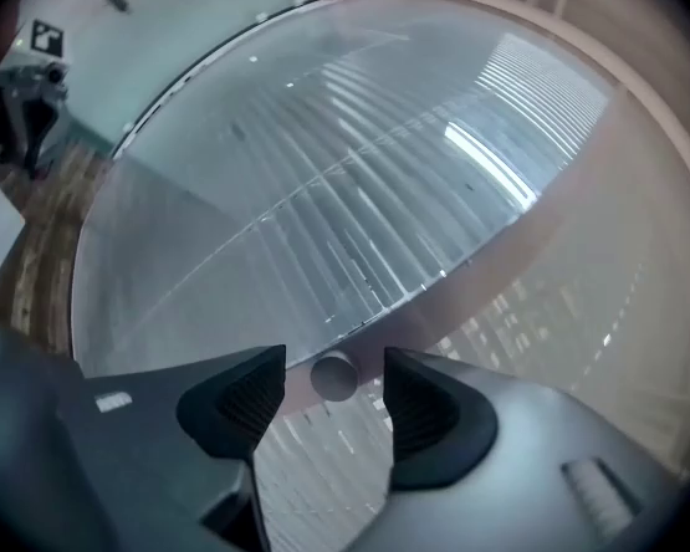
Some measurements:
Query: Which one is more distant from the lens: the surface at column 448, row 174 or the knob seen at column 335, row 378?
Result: surface at column 448, row 174
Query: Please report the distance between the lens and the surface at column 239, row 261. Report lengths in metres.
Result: 0.192
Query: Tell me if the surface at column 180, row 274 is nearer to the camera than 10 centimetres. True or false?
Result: false
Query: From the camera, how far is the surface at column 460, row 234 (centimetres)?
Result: 14.0
